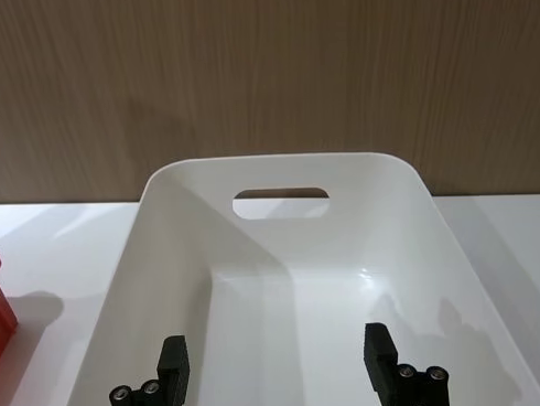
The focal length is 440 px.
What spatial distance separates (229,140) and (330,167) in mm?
150

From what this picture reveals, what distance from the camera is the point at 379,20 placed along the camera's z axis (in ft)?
1.25

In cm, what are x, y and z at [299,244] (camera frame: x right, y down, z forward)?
(2.6, 3.6, 38.1)

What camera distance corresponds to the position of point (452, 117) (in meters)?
0.44

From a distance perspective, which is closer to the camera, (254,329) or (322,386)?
(322,386)

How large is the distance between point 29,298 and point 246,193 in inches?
9.41

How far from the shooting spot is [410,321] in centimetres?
32.3

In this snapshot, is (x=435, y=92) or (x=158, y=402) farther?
(x=435, y=92)

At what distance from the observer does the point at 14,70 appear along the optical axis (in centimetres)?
41.1

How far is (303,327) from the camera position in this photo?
0.35m

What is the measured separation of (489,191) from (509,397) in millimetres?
342

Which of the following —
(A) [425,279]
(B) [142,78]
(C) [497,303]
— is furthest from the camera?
(B) [142,78]

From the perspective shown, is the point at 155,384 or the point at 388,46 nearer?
the point at 155,384

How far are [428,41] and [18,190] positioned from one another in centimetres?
46.4

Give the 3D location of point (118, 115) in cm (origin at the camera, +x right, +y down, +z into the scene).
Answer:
(-15.4, -8.9, 43.8)

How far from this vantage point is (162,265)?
324 mm

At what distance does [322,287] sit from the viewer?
14.89 inches

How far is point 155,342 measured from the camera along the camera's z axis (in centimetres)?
28.5

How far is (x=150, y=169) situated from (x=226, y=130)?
0.324 feet

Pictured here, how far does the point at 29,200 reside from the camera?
0.50m

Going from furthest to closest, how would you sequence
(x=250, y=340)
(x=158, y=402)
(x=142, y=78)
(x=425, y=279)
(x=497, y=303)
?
(x=142, y=78) > (x=497, y=303) > (x=250, y=340) > (x=425, y=279) > (x=158, y=402)

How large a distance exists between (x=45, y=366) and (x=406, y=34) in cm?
40.8

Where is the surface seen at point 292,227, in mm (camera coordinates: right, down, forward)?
(19, 21, 372)
